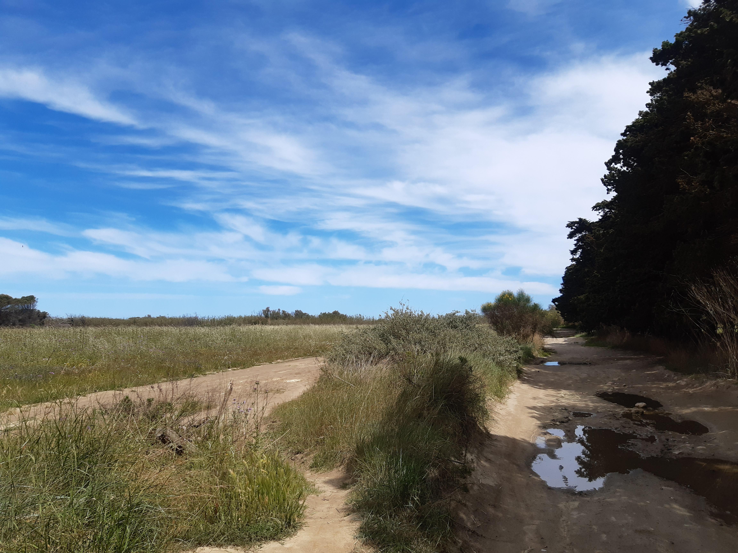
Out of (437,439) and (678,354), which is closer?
(437,439)

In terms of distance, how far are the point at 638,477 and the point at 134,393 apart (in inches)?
364

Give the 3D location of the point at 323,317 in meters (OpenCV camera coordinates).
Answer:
(-6.45, 5.78, 60.69)

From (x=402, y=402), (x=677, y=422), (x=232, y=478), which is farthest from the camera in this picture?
(x=677, y=422)

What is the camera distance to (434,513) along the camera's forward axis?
167 inches

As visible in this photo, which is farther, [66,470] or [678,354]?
[678,354]

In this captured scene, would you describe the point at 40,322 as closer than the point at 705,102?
No

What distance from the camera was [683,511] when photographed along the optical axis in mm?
5266

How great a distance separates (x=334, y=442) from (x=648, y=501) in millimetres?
4206

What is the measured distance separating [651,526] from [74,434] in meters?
6.19

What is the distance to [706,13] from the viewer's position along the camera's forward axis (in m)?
13.9

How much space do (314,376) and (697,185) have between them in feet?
37.5

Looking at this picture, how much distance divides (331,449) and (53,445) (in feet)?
11.3

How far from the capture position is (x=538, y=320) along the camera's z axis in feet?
86.2

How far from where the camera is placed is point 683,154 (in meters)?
12.4

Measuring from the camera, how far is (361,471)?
517cm

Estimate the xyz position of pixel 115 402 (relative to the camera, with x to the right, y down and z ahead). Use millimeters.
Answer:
(-3143, 1566, 5332)

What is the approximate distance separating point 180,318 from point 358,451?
44205mm

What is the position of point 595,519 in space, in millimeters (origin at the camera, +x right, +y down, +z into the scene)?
(2712, 2904, 5141)

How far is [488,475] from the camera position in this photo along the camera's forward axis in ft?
20.3

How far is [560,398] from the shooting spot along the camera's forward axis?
1205cm

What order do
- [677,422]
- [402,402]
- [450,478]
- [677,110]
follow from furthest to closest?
[677,110] > [677,422] > [402,402] > [450,478]

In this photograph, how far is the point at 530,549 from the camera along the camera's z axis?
450 cm
